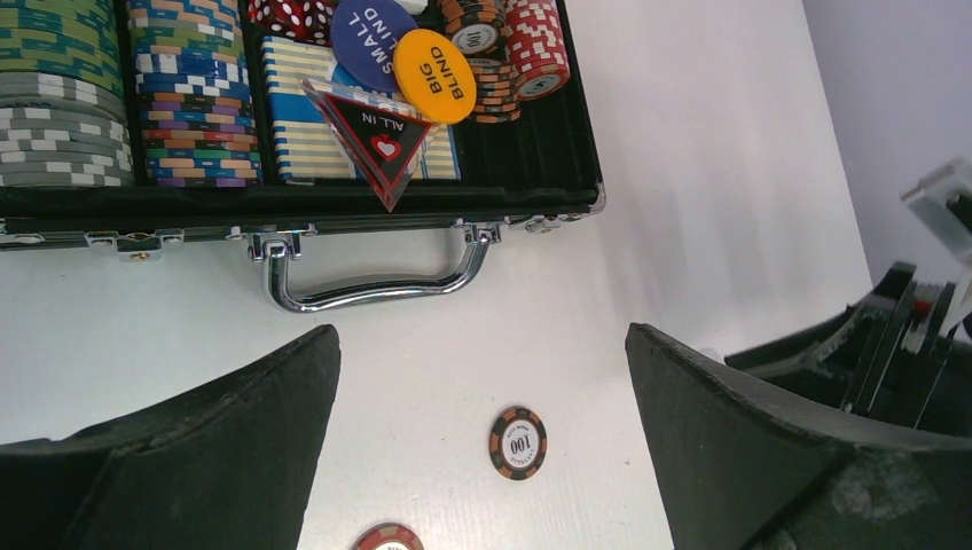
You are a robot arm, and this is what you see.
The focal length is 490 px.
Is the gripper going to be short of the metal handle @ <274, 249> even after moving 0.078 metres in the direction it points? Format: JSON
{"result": false}
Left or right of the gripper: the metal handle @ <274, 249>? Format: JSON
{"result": "left"}
